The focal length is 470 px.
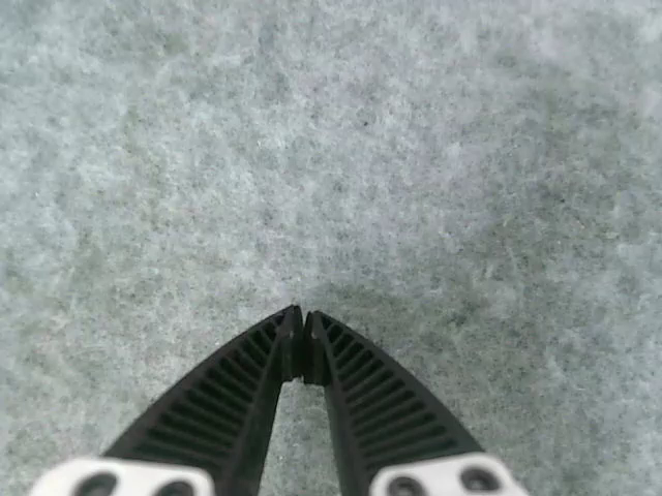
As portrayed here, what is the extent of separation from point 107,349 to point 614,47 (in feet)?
0.598

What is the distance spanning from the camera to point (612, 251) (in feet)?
0.481

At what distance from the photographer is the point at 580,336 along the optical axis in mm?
143

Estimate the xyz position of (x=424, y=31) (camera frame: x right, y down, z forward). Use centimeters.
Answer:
(3.1, -6.6, 14.9)

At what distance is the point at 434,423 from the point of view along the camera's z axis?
8.6cm

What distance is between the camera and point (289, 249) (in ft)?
0.458

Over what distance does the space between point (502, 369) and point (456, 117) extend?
78 mm

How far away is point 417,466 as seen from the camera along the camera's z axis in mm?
75

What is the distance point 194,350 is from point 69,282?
0.040m

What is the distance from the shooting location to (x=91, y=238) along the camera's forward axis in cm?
13.6

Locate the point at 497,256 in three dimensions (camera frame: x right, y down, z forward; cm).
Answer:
(5.2, 0.5, 14.4)

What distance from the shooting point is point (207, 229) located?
13.9 centimetres

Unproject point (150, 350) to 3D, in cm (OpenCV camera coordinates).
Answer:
(-5.0, 3.1, 13.4)

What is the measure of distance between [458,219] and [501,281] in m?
0.023

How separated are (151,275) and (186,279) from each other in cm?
1.0

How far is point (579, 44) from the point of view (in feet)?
0.498

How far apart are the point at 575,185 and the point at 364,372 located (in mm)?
96

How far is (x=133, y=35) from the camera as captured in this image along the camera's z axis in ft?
0.465
